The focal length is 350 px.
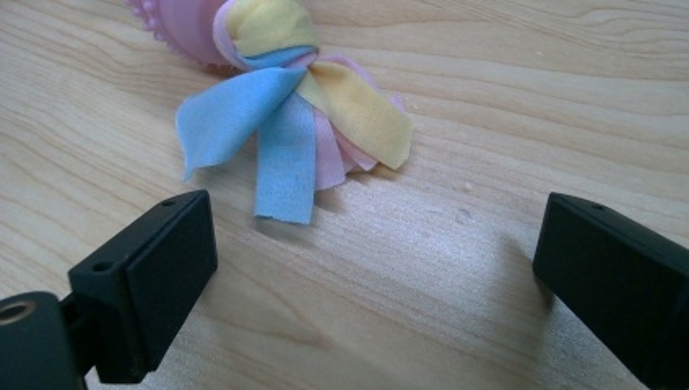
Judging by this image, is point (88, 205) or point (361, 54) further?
point (361, 54)

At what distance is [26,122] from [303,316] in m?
0.116

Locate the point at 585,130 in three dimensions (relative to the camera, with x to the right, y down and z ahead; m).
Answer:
(0.081, -0.021, 0.118)

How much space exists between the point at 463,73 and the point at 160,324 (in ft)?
0.398

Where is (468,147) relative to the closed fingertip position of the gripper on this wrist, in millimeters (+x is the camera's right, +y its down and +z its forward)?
(32, -22, 2)

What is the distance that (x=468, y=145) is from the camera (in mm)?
115

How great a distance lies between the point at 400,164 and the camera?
11.1cm

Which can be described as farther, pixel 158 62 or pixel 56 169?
pixel 158 62

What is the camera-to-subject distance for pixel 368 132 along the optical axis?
103 mm

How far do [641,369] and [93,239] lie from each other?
0.132 m

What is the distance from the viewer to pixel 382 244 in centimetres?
10.0

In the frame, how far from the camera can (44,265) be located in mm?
98

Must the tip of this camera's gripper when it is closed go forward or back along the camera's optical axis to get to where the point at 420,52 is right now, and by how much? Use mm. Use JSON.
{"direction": "forward", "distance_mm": 21}

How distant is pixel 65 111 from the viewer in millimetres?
122

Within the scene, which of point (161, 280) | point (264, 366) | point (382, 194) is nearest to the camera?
point (161, 280)

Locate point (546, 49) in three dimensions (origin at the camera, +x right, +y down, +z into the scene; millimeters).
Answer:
(78, -56, 134)

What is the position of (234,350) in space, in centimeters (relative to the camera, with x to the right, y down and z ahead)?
(-2.7, 3.9, 8.9)

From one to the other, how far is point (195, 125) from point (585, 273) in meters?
0.101

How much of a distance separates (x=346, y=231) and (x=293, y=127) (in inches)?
1.30

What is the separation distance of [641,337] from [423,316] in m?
0.044

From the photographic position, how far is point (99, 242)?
10.1cm

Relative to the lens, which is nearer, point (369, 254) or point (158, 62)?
point (369, 254)

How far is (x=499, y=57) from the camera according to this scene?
13.2cm

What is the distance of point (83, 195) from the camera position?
0.108 metres

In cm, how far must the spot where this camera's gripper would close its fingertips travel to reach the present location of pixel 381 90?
4.6

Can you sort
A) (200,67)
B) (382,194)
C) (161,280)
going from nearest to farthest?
(161,280)
(382,194)
(200,67)

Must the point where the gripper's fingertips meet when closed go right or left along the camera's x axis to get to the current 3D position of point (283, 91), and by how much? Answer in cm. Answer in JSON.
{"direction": "left", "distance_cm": 2.4}
